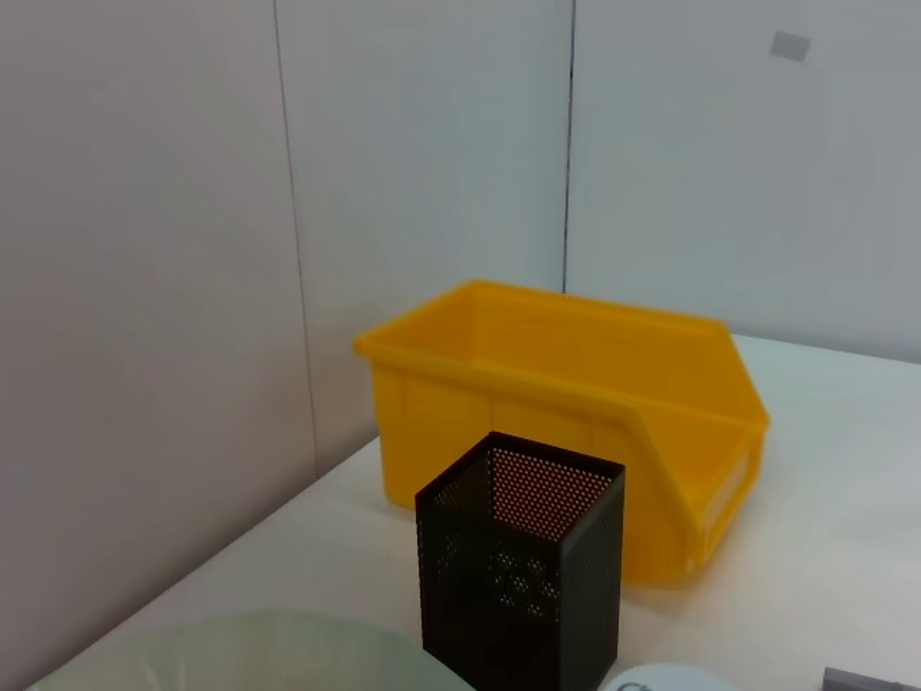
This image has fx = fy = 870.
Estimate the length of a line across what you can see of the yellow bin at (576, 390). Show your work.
Actual span ≈ 24.0 cm
Opposite edges: (374, 404), (760, 468)
Span in pixels = sqrt((760 - 374)^2 + (468 - 404)^2) = 391 px
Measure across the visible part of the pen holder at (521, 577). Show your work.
Actual span ≈ 9.5 cm
Opposite edges: (419, 561), (620, 561)
Span in pixels = 620 - 419 = 201 px
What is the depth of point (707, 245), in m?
0.846
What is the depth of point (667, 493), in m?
0.445
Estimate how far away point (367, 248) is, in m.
0.629
